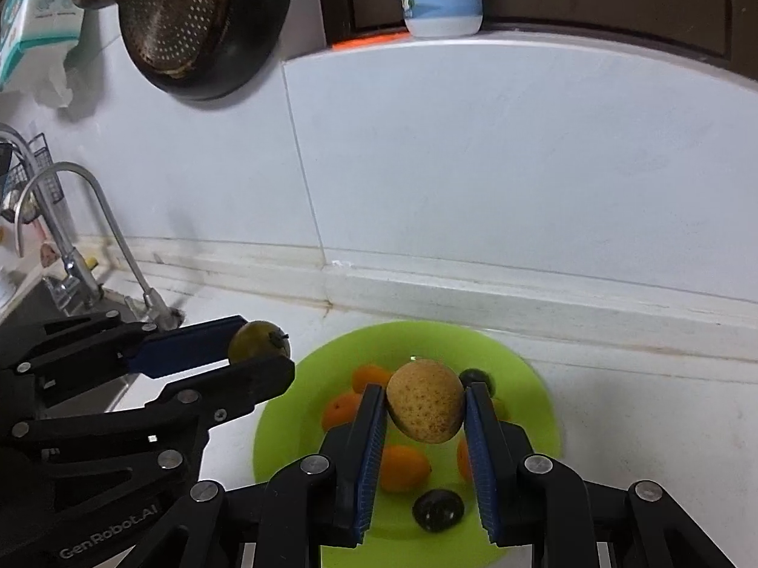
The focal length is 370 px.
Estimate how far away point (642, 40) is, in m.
0.212
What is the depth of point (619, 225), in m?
0.259
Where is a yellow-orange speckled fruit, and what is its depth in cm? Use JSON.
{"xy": [424, 392], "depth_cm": 11.0}
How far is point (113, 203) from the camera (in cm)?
43.2
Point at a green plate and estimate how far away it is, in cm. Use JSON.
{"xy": [397, 553], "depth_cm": 18.6}
